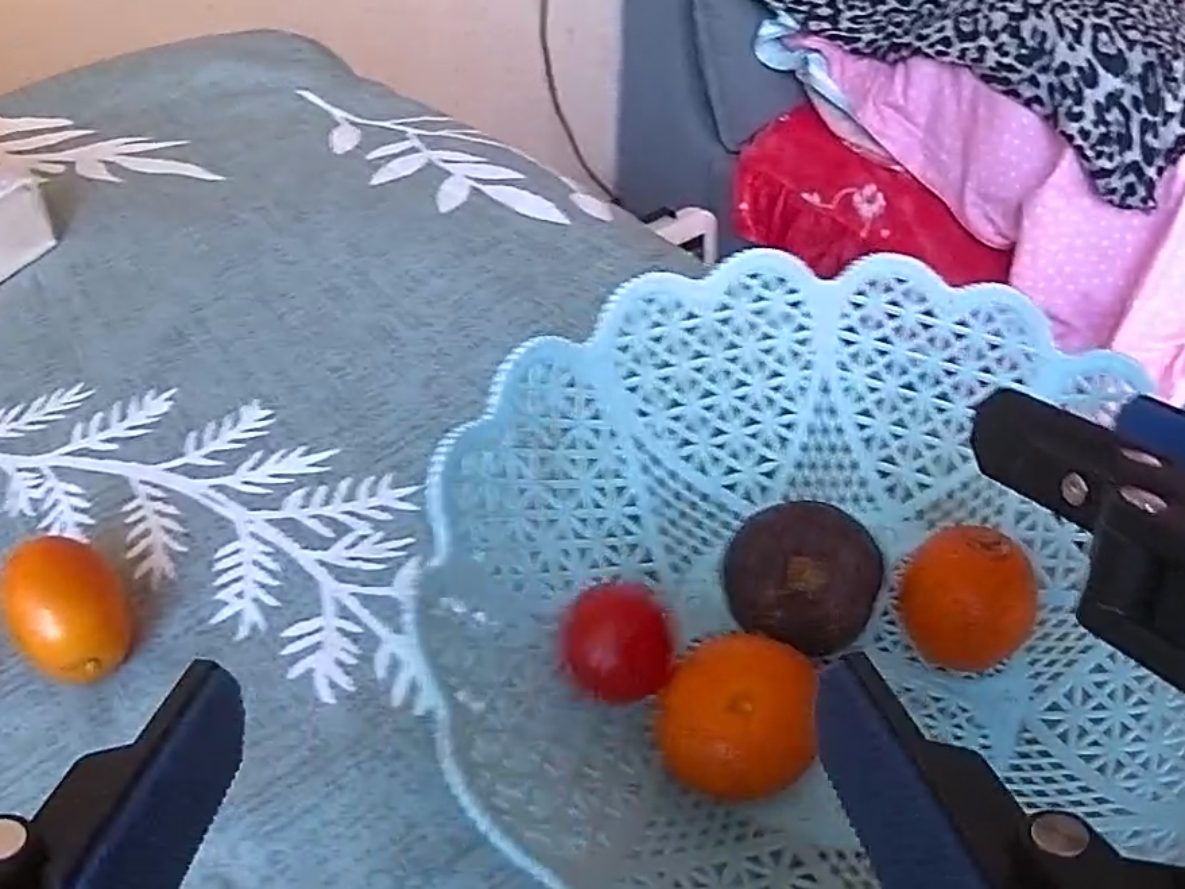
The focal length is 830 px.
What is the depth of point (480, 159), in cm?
40.5
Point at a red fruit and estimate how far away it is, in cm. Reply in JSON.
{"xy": [615, 641], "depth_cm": 18.3}
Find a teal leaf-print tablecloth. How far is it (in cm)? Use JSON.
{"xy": [295, 308], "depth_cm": 32.4}
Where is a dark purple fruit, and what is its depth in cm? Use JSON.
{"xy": [804, 578], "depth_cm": 19.6}
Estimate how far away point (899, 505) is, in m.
0.238
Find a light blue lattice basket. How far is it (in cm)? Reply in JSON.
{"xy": [821, 389], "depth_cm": 24.9}
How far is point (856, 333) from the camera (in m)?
0.245
